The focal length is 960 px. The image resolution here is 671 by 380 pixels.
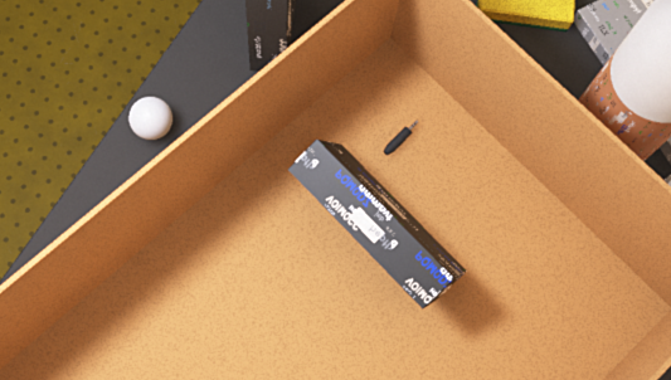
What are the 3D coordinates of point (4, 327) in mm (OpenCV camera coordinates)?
(-283, 118, 810)

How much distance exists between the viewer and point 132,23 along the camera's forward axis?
6.053 ft

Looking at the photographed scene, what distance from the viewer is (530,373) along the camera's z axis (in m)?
0.915

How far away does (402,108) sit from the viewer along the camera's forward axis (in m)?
0.989

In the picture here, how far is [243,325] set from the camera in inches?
35.94

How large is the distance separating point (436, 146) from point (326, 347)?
0.767 feet

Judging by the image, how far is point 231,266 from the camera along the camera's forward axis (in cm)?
92.9

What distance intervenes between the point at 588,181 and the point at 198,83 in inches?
15.78

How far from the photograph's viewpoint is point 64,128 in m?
1.772

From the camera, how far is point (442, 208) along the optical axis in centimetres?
95.9

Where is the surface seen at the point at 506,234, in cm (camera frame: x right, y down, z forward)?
(16.9, 4.4, 95.5)

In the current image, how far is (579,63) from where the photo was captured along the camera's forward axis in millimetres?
1019

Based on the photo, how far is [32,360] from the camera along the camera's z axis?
89.1 cm

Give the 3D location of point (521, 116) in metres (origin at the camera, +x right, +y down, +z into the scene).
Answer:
(0.175, -0.069, 0.907)
